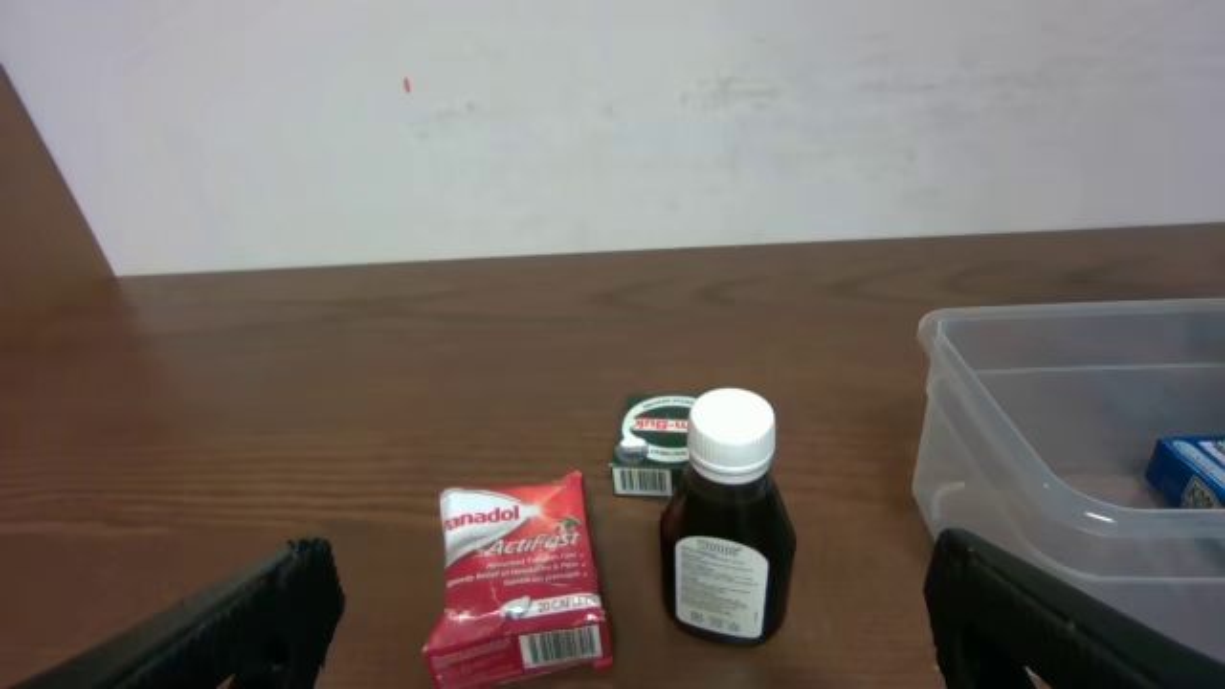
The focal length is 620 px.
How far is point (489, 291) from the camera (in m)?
0.56
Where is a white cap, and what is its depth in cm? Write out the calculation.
Pixel: (730, 414)
Endpoints: (731, 389), (731, 483)
Apparent size = 483 − 389 = 94 px
Physical size ≈ 3.3 cm
Depth = focal length × physical size / apparent size = 620 × 3.3 / 94 = 21.8 cm
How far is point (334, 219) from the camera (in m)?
0.61
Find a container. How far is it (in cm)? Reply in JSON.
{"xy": [1069, 381], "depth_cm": 30.0}
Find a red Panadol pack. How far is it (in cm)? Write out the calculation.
Pixel: (521, 628)
Endpoints: (446, 590), (593, 566)
Apparent size = √((593 − 446)² + (590 − 566)²) = 149 px
Physical size ≈ 5.9 cm
Depth = focal length × physical size / apparent size = 620 × 5.9 / 149 = 24.6 cm
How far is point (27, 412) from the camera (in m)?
0.44
